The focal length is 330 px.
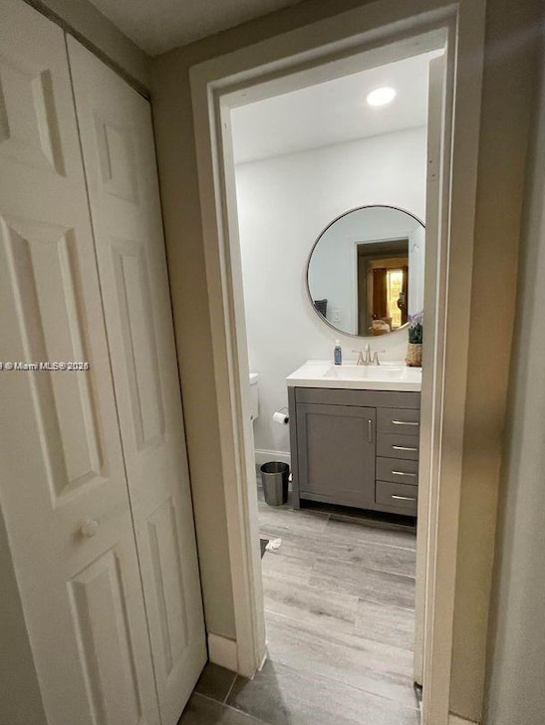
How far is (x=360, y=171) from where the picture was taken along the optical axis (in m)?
2.21

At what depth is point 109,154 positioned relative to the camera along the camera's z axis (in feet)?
2.84

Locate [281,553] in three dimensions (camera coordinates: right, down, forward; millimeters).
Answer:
(51, 1119, 1893)

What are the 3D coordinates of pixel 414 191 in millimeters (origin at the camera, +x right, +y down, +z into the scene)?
(926, -1112, 2138)

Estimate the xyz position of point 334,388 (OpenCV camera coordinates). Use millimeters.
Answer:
(379, 163, 2006)

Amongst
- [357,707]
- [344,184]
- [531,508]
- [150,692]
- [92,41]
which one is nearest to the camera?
[531,508]

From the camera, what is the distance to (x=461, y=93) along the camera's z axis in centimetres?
75

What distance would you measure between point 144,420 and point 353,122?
6.74 ft

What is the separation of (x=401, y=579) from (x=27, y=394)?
1.87 m

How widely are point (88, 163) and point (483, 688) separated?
1.81m

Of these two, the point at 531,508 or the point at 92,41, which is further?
the point at 92,41

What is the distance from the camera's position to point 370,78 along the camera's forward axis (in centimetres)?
150

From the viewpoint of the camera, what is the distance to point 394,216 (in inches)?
86.8

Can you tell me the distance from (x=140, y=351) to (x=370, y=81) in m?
1.62

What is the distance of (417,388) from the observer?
1.84 metres

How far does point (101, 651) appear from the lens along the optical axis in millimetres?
803

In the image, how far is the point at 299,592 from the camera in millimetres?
1633

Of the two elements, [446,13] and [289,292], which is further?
[289,292]

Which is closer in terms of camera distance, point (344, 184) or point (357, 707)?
point (357, 707)

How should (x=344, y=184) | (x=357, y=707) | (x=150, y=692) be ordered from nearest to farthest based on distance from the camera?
(x=150, y=692)
(x=357, y=707)
(x=344, y=184)

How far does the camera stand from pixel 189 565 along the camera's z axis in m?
1.19

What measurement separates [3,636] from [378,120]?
2.58 m

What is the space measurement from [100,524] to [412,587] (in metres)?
1.57
